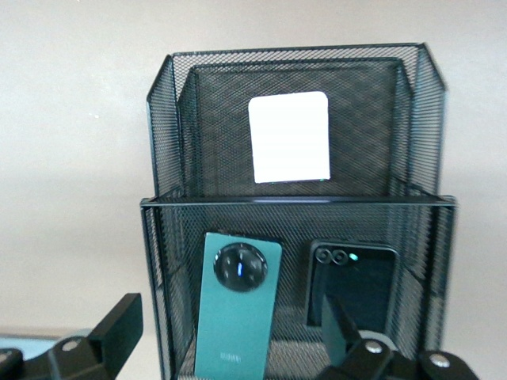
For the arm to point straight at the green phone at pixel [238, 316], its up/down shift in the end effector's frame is 6.9 cm down.
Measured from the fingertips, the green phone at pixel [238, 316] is 13.2 cm away.
